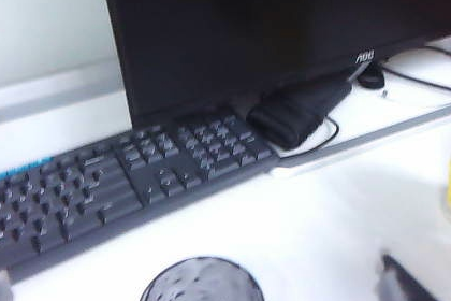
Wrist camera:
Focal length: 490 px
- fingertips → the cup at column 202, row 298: 28 centimetres
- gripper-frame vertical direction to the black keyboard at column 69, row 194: down
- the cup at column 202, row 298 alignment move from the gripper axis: 2 centimetres to the left, 22 centimetres down
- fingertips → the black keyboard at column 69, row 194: 43 centimetres
